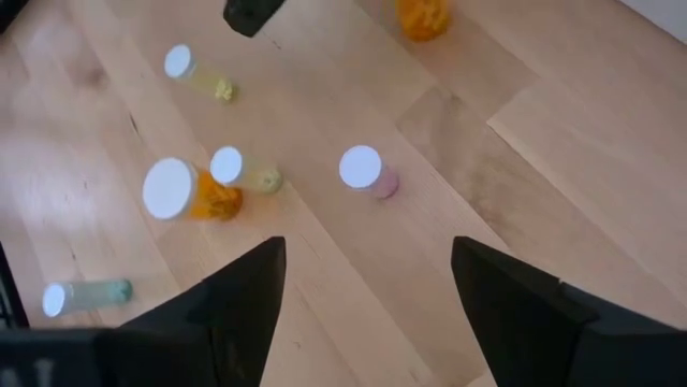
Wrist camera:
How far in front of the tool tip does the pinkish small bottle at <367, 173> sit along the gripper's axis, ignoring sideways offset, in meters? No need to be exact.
0.10 meters
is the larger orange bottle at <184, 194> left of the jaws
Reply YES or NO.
YES
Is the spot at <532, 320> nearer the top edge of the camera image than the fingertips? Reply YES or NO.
NO
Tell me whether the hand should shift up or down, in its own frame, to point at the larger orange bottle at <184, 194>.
down
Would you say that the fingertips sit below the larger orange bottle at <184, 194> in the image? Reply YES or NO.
YES
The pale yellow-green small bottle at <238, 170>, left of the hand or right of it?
left
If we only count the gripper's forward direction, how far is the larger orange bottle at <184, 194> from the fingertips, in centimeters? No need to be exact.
13 centimeters
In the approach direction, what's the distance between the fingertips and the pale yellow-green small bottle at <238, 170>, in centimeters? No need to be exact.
13 centimeters
